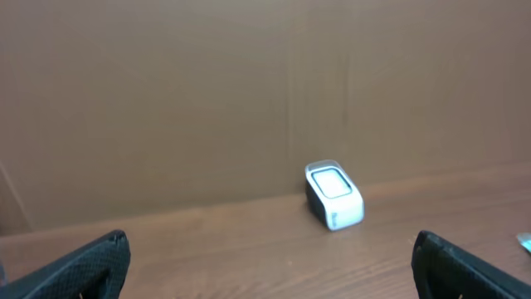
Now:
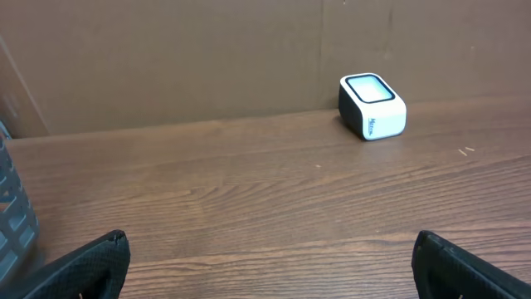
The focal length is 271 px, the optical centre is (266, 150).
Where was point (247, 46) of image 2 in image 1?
[224, 144]
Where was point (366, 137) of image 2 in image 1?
[331, 228]
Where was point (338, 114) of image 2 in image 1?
[305, 199]
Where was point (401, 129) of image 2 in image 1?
[360, 219]
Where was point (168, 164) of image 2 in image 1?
[154, 264]
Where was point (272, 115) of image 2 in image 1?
[248, 200]
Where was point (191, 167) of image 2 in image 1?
[175, 268]
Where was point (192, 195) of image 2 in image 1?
out of view
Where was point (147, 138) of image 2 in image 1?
[131, 232]
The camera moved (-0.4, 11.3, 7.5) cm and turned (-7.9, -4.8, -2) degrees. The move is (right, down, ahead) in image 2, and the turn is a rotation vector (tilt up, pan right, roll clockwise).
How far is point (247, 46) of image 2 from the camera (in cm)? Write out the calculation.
Match in image 1: (224, 144)
Lens distortion: small
With the camera's turn undone = (224, 144) rotated by (7.9, 4.8, 2) degrees = (248, 105)
Parallax in y = 105 - 46 = 59 px
Pixels from centre = 105 - 150 = -45 px
Depth = (focal length × move down - pixels from centre × move ahead) / parallax = (271 × 11.3 - (-45) × 7.5) / 59 = (3062.3 - (-337.5)) / 59 = 3399.8 / 59 = 57.6 cm
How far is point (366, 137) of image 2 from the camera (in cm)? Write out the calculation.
Match in image 1: (331, 228)
Lens distortion: small
With the camera's turn undone = (331, 228) rotated by (7.9, 4.8, 2) degrees = (351, 193)
Parallax in y = 193 - 137 = 56 px
Pixels from centre = 193 - 150 = 43 px
Depth = (focal length × move down - pixels from centre × move ahead) / parallax = (271 × 11.3 - 43 × 7.5) / 56 = (3062.3 - 322.5) / 56 = 2739.8 / 56 = 48.9 cm
